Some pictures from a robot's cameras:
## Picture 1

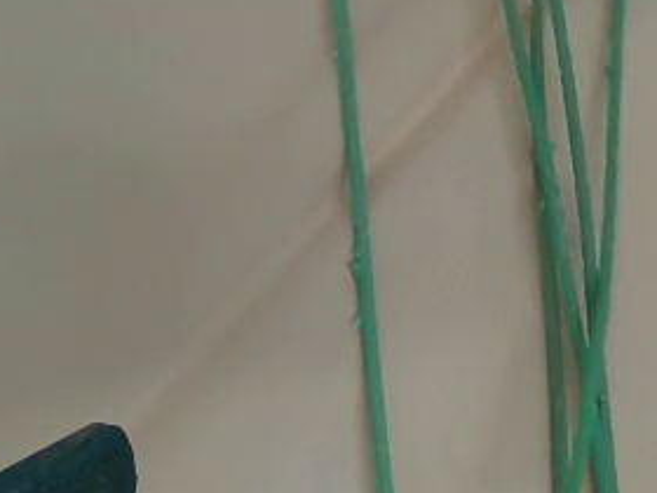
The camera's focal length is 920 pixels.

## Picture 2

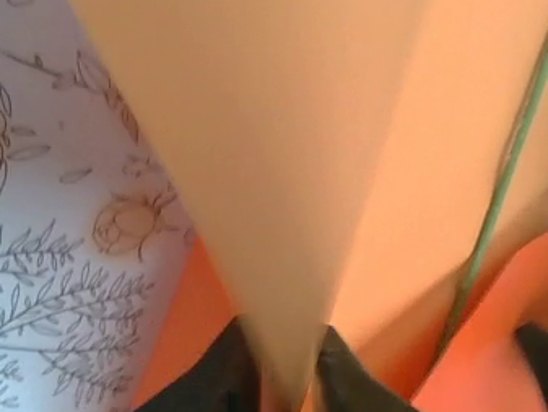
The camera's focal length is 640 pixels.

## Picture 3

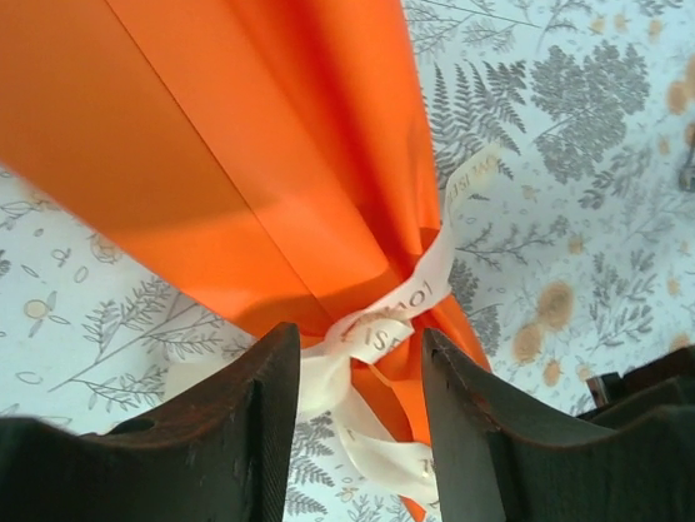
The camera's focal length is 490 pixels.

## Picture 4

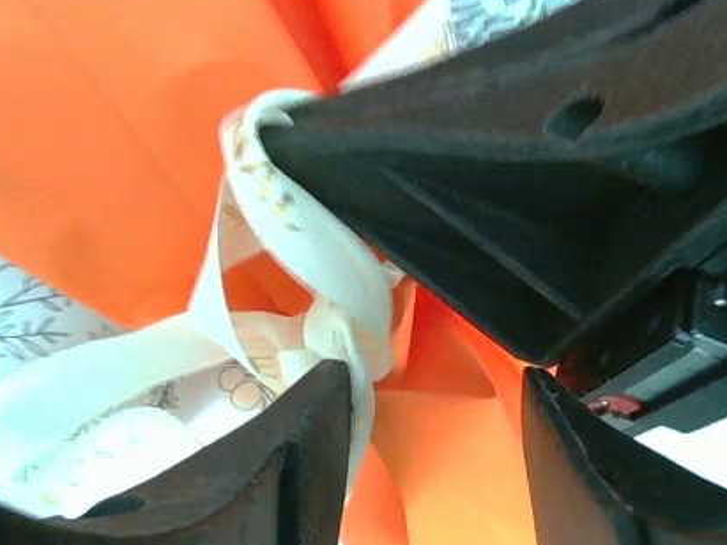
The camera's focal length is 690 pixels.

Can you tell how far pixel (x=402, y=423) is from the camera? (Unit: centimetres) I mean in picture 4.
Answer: 17.2
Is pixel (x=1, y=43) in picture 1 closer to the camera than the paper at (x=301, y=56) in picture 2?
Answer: No
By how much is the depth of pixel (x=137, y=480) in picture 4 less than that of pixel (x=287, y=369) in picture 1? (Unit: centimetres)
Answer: 9.1
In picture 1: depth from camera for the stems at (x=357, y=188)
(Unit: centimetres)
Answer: 32.5
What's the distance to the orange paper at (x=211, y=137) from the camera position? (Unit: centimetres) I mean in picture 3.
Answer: 18.9
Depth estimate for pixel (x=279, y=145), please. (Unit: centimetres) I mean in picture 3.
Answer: 20.5
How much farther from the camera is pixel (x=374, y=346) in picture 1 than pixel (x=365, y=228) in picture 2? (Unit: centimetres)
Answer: 6.4
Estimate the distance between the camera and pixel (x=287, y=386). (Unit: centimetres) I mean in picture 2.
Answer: 12.9
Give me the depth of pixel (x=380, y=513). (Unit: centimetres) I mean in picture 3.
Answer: 32.7
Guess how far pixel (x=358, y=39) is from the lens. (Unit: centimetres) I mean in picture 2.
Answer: 21.8
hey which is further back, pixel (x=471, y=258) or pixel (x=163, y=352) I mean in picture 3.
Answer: pixel (x=471, y=258)
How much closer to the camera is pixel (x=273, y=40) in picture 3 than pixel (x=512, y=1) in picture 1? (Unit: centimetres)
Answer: 12.5
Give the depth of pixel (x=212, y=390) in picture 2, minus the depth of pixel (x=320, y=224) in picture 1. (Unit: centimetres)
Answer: -22.4
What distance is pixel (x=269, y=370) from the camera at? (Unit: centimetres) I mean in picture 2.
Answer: 12.8
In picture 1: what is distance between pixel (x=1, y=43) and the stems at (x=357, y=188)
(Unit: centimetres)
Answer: 12.5
